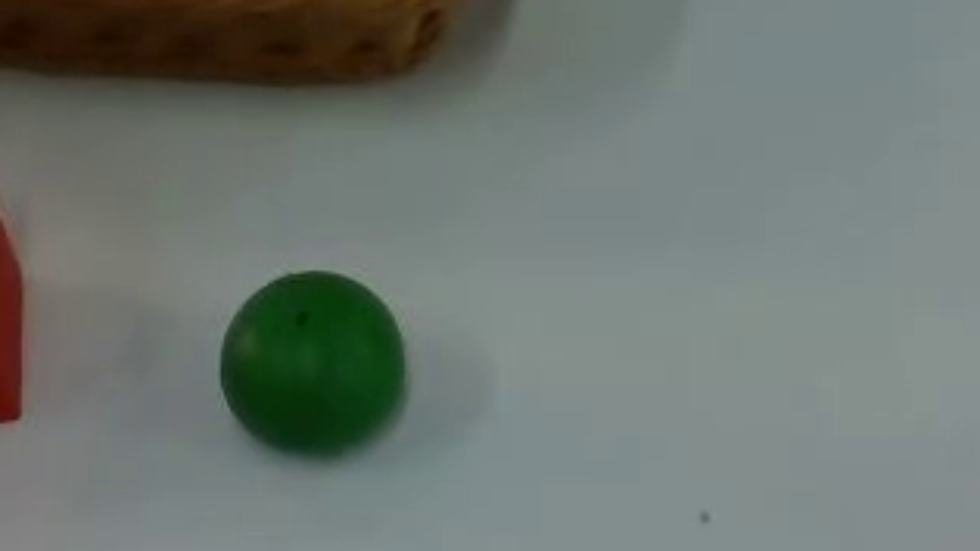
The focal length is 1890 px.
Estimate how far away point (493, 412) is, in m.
0.465
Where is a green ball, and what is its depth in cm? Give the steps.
Position in the image: (315, 365)
Opposite edges: (222, 364), (406, 364)
Apparent span = 406 − 222 = 184 px
Actual span ≈ 4.3 cm
Distance from the camera = focal length × actual span ÷ apparent span = 1890 × 4.3 ÷ 184 = 44.2 cm
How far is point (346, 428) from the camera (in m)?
0.444
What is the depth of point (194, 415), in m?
0.470
